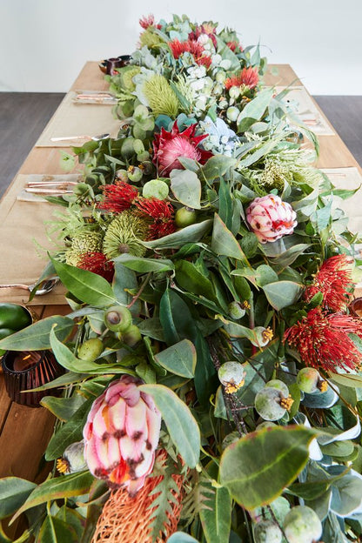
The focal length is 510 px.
How wide is the broad green leaf at (264,464), for grasping purposes, in centimeters? 5.6cm
Can u tell how long the pink and cream protea bloom at (122,435) is
[centimeters] 11.0cm
How long is the silver spoon at (82,137) in reality, in centimeters? 16.8cm
Please, the length of the broad green leaf at (264,464), in centimeters? 8.8cm
What is the Euclidean distance between the pink and cream protea bloom at (122,435) and the eucalyptus gum nut at (269,404), in centimeters? 15.9cm
How far back from the lens is the silver spoon at (82,137), in centimeters? 149.6cm
Confirm or deny: the pink and cream protea bloom at (122,435) is wider than 4.6cm. Reply YES or NO. YES
How much jaw opening does the eucalyptus gum nut at (269,404) require, in centimeters? 2.7cm
